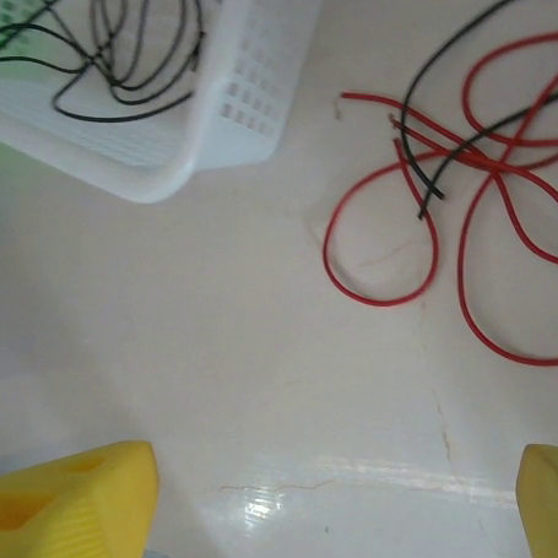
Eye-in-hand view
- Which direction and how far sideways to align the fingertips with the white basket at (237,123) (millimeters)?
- 49 mm left
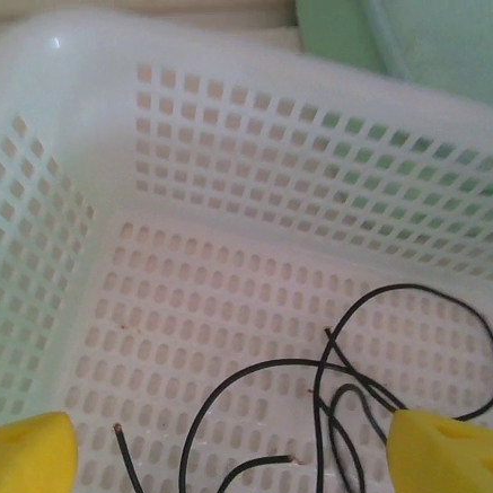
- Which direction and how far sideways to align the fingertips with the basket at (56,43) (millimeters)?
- 67 mm left
